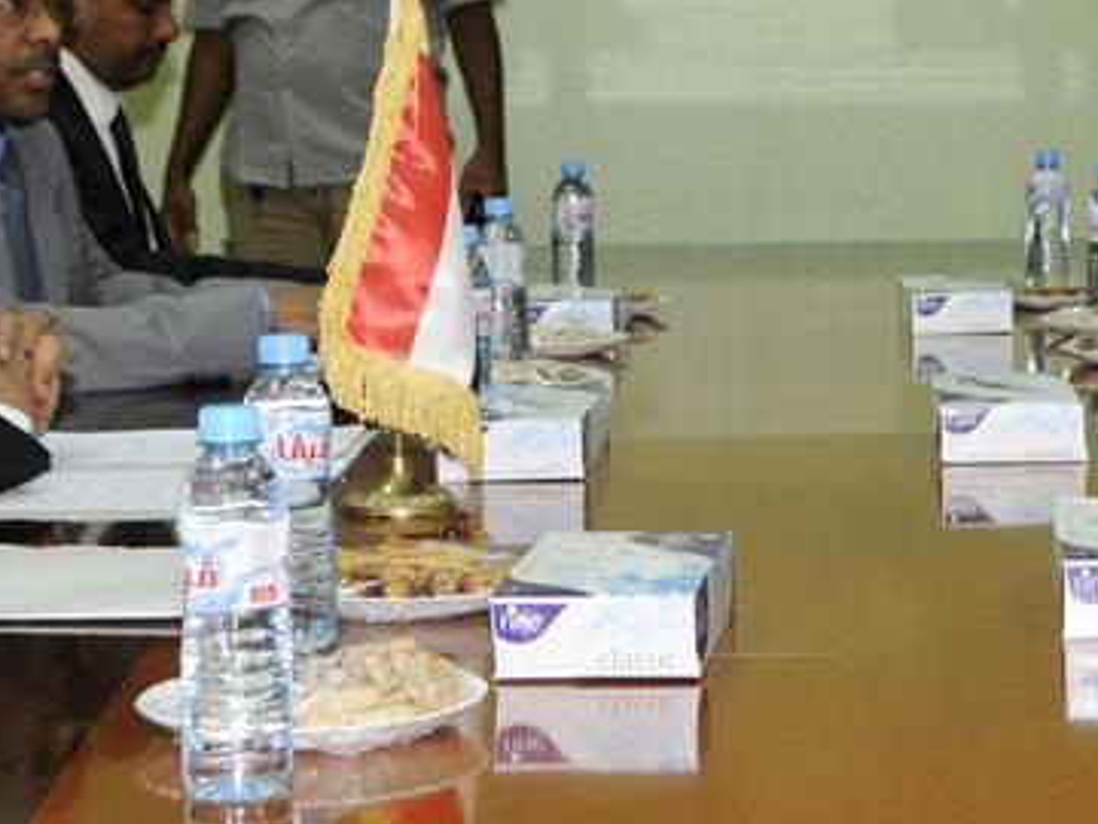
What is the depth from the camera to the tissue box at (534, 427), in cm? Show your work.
Edges: (443, 463), (592, 467)
Actual size across the line of sight ≈ 14.7 cm
Size in the image = √((592 − 443)² + (467 − 463)²) = 149 px
Focal length ≈ 2710 px
Depth = focal length × actual size / size in the image = 2710 × 14.7 / 149 = 267.4 cm
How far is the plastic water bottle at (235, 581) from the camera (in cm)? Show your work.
Edges: (233, 402), (238, 807)
Actual size across the line of sight ≈ 24.0 cm
Size in the image = √((238 − 233)² + (807 − 402)²) = 405 px
Depth = focal length × actual size / size in the image = 2710 × 24.0 / 405 = 160.6 cm
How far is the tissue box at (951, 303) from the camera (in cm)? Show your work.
Edges: (904, 307), (1015, 304)
Actual size across the line of sight ≈ 15.6 cm
Size in the image = √((1015 − 904)² + (307 − 304)²) = 111 px
Depth = focal length × actual size / size in the image = 2710 × 15.6 / 111 = 380.9 cm
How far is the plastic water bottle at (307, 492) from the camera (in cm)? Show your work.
Edges: (270, 333), (332, 650)
Actual size across the line of sight ≈ 24.1 cm
Size in the image = √((332 − 270)² + (650 − 333)²) = 323 px
Depth = focal length × actual size / size in the image = 2710 × 24.1 / 323 = 202.2 cm
